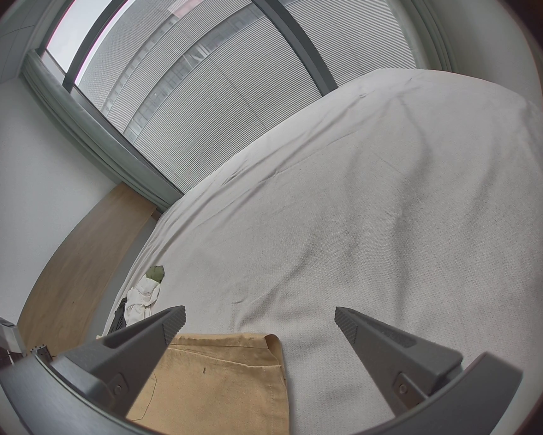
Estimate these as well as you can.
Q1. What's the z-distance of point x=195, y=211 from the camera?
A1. 0.629 meters

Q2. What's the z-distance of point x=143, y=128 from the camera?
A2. 0.954 meters

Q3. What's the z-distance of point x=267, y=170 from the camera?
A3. 0.472 meters

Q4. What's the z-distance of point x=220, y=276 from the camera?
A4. 0.286 meters

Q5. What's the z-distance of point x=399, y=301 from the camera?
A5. 0.113 meters

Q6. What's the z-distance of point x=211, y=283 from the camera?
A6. 0.289 meters

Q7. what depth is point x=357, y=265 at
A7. 0.163 meters

